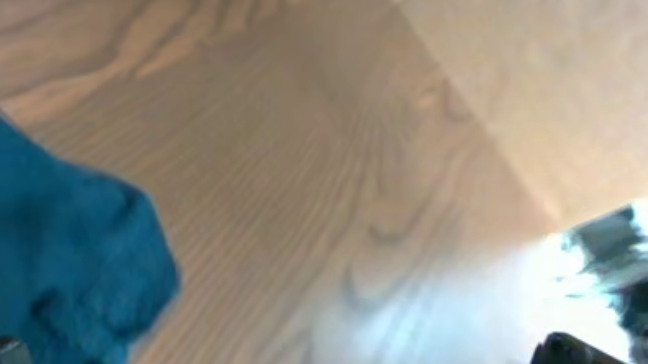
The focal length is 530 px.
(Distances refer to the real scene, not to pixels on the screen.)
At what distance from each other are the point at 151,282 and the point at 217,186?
83 mm

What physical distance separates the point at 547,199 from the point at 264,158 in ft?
1.880

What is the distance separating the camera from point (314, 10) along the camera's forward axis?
0.528 meters

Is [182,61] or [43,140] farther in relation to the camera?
[182,61]

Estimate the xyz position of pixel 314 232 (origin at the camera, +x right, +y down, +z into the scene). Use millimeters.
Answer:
(-8, 34, 363)

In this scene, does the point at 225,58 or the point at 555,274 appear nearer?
the point at 225,58

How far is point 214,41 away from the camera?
375 mm

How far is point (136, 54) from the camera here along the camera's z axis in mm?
309

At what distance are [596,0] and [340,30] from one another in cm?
34.0

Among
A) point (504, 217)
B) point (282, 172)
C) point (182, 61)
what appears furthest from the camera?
point (504, 217)

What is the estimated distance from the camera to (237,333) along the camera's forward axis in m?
0.273

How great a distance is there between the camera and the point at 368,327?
0.360m

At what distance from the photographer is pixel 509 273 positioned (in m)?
0.595

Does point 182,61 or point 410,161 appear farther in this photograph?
point 410,161

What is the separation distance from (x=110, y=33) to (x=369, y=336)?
0.819 ft

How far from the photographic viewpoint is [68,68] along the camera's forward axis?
10.49 inches

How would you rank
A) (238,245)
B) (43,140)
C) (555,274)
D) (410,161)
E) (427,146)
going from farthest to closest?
(555,274)
(427,146)
(410,161)
(238,245)
(43,140)

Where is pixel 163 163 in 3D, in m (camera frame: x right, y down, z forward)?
(-0.089, -0.010, 0.287)

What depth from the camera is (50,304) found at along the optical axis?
0.202 meters

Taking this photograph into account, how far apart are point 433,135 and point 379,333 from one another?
1.003ft

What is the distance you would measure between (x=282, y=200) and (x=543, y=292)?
0.425 meters

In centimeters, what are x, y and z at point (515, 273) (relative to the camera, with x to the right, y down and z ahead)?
(21.1, 10.1, 60.8)

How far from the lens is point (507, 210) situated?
27.10 inches
